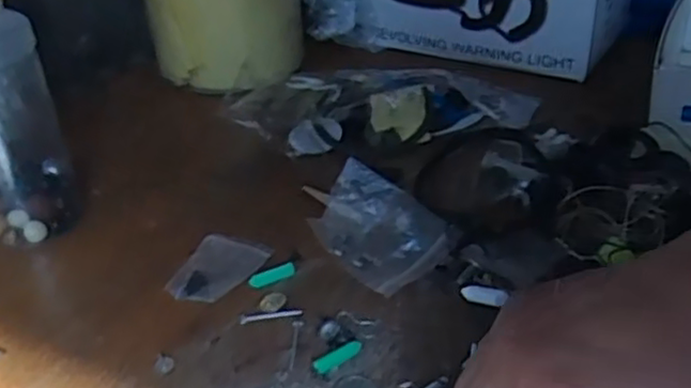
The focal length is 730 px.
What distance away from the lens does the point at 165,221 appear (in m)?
0.46

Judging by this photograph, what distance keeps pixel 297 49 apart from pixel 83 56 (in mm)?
170

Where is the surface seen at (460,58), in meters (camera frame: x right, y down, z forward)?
(0.096, -0.112, 0.609)

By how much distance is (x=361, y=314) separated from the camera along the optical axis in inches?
14.57

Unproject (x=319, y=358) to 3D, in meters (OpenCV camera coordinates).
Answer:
(-0.012, 0.078, 0.346)

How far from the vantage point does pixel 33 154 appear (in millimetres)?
454

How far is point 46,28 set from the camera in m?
0.59

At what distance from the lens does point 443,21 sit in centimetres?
59.9

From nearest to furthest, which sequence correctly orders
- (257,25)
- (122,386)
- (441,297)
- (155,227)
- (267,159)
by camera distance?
(122,386) → (441,297) → (155,227) → (267,159) → (257,25)

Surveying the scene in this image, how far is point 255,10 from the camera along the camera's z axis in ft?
1.82

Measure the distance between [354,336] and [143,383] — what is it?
0.334 feet

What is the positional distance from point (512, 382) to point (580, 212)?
22.2 cm

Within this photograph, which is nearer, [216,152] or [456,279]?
[456,279]

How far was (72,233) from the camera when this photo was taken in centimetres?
44.3

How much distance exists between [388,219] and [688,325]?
21.9cm

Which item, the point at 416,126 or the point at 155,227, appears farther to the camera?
the point at 416,126

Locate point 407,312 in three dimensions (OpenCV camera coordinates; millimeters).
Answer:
(32, 61, 370)

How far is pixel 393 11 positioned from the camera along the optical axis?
62.0 centimetres

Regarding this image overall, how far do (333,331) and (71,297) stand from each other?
14.9cm

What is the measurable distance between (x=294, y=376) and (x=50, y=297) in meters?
0.15

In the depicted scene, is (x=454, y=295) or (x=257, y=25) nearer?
(x=454, y=295)

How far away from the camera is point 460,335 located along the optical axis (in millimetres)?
356

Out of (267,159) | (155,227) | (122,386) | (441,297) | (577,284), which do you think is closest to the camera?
(577,284)
